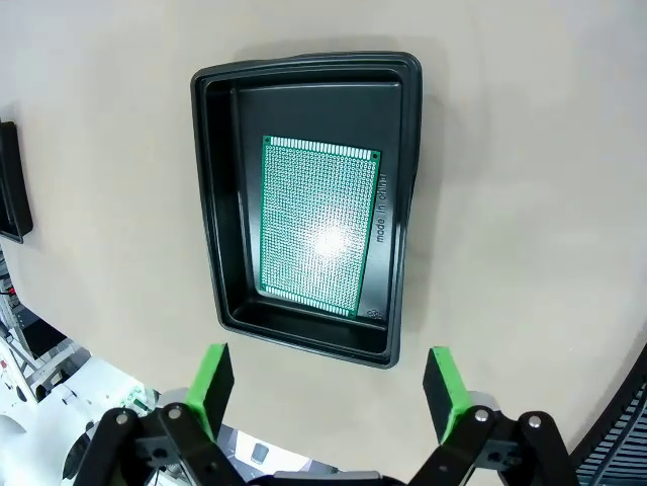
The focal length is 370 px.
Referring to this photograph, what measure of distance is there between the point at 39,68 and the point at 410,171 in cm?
44.4

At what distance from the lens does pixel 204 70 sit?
7.70 inches

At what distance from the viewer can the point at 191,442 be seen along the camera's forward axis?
0.080 m

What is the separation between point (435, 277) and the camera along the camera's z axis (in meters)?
0.229

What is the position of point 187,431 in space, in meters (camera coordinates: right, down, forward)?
(-0.037, 0.048, 0.084)

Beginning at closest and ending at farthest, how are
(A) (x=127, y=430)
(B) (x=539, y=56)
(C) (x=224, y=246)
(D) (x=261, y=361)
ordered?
(A) (x=127, y=430) < (B) (x=539, y=56) < (C) (x=224, y=246) < (D) (x=261, y=361)

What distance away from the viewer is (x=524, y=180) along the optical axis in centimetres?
18.5

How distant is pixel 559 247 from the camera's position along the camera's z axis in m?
0.190

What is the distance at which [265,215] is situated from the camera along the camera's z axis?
0.256 meters

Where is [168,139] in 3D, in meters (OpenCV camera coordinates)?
(-0.126, -0.092, 0.264)

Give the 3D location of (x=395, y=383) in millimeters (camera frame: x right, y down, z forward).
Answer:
(58, 105, 275)

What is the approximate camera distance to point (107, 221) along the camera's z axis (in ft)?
1.089

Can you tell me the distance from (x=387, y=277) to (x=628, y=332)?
18.6cm

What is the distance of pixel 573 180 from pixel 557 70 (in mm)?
65

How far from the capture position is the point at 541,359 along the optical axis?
0.725 feet

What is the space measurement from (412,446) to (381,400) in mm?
65

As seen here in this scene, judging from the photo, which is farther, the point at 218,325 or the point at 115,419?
the point at 218,325

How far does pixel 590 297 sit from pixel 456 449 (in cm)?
18.3

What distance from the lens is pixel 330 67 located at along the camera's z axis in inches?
6.83

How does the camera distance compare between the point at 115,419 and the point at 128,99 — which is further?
the point at 128,99

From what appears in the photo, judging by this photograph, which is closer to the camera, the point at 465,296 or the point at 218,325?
the point at 465,296

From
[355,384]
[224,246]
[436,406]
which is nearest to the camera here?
[436,406]

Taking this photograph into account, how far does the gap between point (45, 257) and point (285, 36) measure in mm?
474
